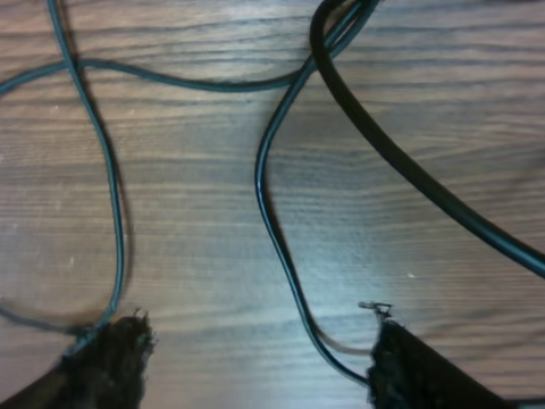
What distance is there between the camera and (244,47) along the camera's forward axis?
0.16 metres

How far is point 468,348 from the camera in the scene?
0.21 m

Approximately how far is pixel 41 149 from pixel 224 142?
101 mm

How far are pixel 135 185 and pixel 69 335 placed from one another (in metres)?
0.13

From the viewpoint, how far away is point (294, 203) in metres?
0.19

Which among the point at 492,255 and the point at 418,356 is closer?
the point at 418,356

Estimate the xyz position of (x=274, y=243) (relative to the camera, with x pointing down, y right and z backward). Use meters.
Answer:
(0.021, 0.001, -0.195)

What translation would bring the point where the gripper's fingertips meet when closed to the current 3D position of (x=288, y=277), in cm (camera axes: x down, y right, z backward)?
(0.5, 1.1, -10.7)

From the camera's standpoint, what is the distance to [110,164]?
188 mm

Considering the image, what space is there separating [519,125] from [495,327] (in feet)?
0.36

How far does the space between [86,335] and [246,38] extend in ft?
0.70

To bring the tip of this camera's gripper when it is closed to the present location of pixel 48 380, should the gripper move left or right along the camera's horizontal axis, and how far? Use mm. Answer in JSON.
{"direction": "left", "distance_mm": 35}

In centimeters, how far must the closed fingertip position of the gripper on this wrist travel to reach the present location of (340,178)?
10.2

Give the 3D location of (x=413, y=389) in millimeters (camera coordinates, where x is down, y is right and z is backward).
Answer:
(36, 28, -73)

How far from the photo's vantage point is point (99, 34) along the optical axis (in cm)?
16.6

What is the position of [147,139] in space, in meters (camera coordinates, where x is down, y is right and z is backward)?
(-0.033, -0.063, -0.183)

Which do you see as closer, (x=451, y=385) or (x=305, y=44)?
(x=451, y=385)

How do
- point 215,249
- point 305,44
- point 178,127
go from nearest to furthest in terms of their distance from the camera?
point 305,44 < point 178,127 < point 215,249

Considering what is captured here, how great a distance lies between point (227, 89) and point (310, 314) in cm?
13.2

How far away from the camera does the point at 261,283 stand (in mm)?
209

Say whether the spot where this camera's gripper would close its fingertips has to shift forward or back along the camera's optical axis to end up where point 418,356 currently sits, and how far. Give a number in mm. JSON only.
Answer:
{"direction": "back", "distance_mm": 22}

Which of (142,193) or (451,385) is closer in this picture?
(451,385)

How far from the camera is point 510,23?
145 mm

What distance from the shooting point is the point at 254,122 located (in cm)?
17.3

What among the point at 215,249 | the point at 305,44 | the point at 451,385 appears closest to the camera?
the point at 451,385

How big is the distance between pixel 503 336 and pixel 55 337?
28.0cm

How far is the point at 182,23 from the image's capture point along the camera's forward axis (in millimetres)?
160
